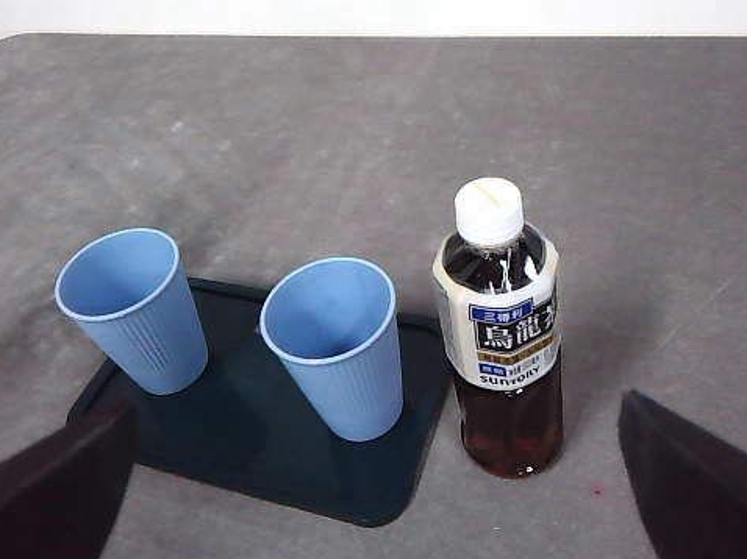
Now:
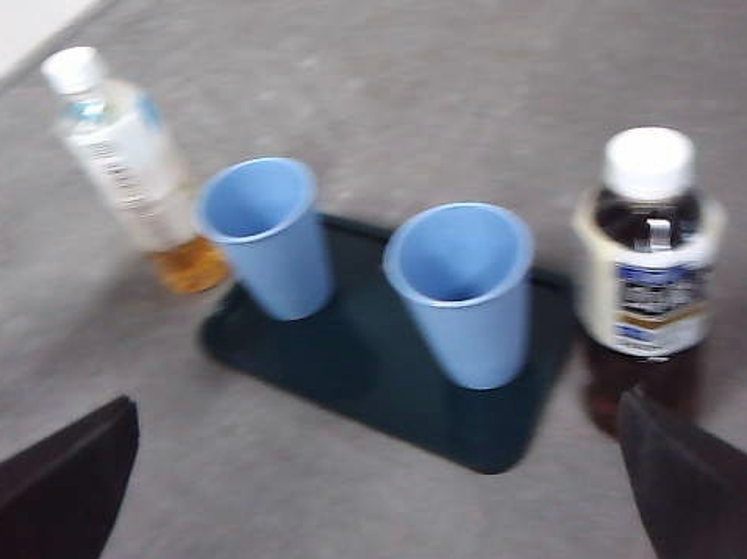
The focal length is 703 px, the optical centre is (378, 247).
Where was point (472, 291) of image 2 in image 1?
[346, 344]
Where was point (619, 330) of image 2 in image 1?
[480, 367]
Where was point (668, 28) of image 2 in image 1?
[515, 77]
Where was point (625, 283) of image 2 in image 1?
[480, 323]
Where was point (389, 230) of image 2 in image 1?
[265, 290]
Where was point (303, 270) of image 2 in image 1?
[176, 340]
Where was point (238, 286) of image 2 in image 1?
[110, 364]
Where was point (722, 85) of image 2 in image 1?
[567, 126]
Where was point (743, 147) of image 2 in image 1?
[589, 182]
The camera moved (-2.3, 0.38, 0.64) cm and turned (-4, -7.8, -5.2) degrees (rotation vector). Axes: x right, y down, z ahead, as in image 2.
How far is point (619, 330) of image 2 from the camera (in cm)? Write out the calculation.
In image 1: (480, 367)
Lens distortion: small
Corrected for the turn = (480, 367) rotated by (4, 7.8, 5.2) degrees = (569, 333)
Shift in x = 569 - 619 = -50 px
Pixels from centre = 569 - 378 = 191 px
Depth = (focal length × move right - pixels from centre × move ahead) / shift = (703 × (-2.3) - 191 × 0.64) / (-50) = (-1616.9 - 122.24) / (-50) = -1739.14 / (-50) = 34.8 cm
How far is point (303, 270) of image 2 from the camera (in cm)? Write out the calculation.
In image 1: (176, 340)
Lens distortion: small
Corrected for the turn = (176, 340) rotated by (4, 7.8, 5.2) degrees = (272, 275)
Shift in x = 272 - 303 = -31 px
Pixels from centre = 272 - 378 = -106 px
Depth = (focal length × move right - pixels from centre × move ahead) / shift = (703 × (-2.3) - (-106) × 0.64) / (-31) = (-1616.9 - (-67.84)) / (-31) = -1549.06 / (-31) = 50.0 cm
